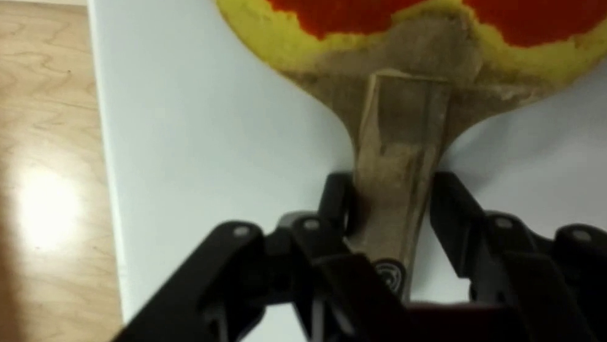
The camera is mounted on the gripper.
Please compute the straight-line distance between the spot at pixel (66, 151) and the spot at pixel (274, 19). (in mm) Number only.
254
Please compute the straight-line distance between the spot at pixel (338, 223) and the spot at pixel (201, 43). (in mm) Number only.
69
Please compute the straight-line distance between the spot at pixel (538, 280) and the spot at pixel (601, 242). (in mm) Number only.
34
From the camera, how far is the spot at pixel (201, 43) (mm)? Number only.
137
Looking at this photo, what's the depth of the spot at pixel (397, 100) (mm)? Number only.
140
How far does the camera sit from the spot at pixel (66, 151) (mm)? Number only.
325
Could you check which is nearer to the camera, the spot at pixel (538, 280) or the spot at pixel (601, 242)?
spot at pixel (538, 280)
